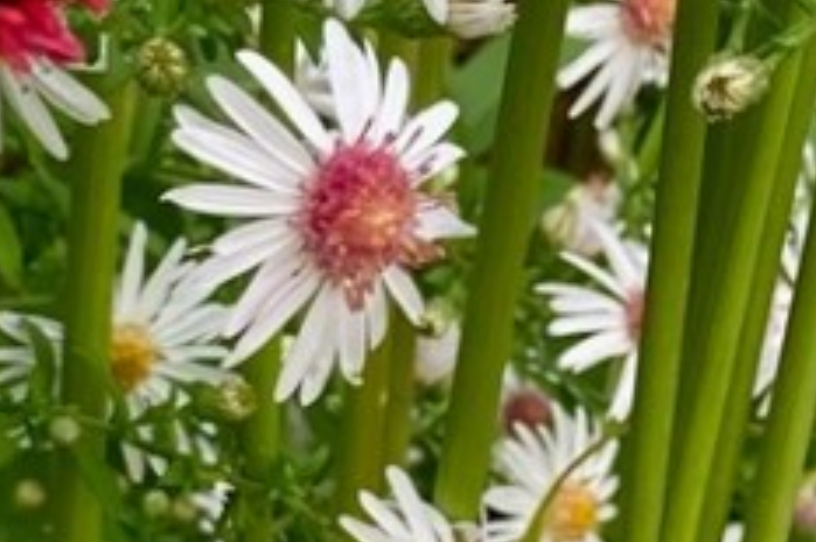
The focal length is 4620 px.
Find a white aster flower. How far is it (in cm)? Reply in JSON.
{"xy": [320, 208], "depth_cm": 23.2}
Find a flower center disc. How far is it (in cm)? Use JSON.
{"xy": [358, 218], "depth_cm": 23.2}
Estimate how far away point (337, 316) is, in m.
0.235
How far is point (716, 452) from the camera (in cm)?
24.6
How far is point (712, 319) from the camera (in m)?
0.240
